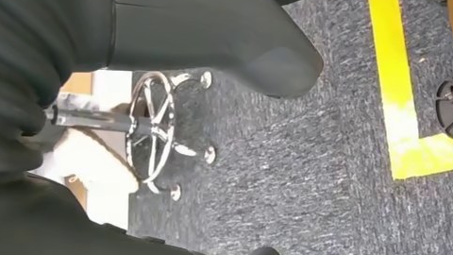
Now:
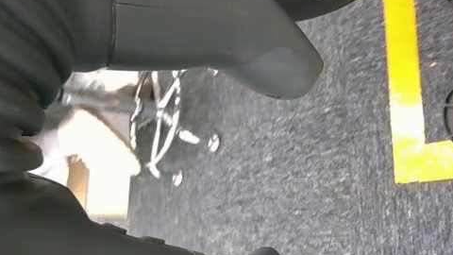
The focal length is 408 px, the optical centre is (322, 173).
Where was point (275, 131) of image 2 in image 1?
[270, 139]
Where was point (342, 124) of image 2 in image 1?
[336, 126]
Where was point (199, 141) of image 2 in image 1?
[195, 154]
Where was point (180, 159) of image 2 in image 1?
[178, 174]
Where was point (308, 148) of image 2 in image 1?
[304, 153]
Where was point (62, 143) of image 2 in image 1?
[59, 163]
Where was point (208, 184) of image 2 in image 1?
[206, 196]
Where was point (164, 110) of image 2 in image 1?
[159, 126]
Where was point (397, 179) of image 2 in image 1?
[395, 176]
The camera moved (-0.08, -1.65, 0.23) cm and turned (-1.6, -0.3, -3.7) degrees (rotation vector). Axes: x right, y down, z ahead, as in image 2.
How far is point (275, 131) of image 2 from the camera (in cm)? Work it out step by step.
Match in image 1: (270, 139)
Lens distortion: small
With the camera's turn undone = (270, 139) rotated by (1.6, 0.3, 3.7) degrees = (275, 124)
Disparity in y = 124 - 131 = -7 px, too small to triangulate
Depth ≈ 87.0 cm
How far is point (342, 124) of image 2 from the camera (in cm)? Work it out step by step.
Match in image 1: (336, 126)
Lens distortion: small
With the camera's turn undone = (336, 126) rotated by (1.6, 0.3, 3.7) degrees = (342, 115)
Disparity in y = 115 - 124 = -9 px, too small to triangulate
Depth ≈ 74.7 cm
